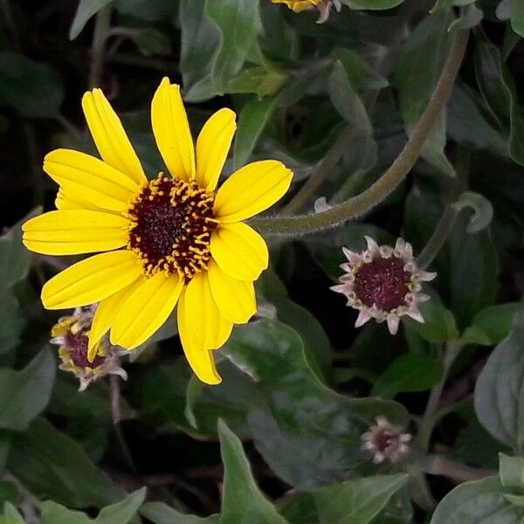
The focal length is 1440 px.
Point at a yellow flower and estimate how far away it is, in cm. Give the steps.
Location: (156, 230)
Edge pixels: (99, 91), (201, 379)
Apparent size = √((201 − 99)² + (379 − 91)²) = 306 px
Actual size ≈ 5.6 cm
Depth = focal length × actual size ÷ apparent size = 1440 × 5.6 ÷ 306 = 26.4 cm
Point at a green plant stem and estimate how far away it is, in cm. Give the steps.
Location: (391, 174)
Edge pixels: (265, 233), (468, 34)
Apparent size = √((468 − 265)² + (233 − 34)²) = 284 px
Actual size ≈ 5.2 cm
Depth = focal length × actual size ÷ apparent size = 1440 × 5.2 ÷ 284 = 26.4 cm
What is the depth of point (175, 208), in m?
0.265
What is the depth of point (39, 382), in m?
0.312
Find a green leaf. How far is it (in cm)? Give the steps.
Location: (295, 411)
Edge pixels: (239, 327), (348, 467)
Apparent size = √((348 − 239)² + (467 − 327)²) = 177 px
Actual size ≈ 3.6 cm
Depth = focal length × actual size ÷ apparent size = 1440 × 3.6 ÷ 177 = 29.3 cm
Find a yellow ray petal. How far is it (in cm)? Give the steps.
Location: (201, 327)
Edge pixels: (196, 273), (207, 382)
Apparent size = √((207 − 196)² + (382 − 273)²) = 110 px
Actual size ≈ 1.9 cm
Depth = focal length × actual size ÷ apparent size = 1440 × 1.9 ÷ 110 = 24.9 cm
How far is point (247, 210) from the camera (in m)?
0.248
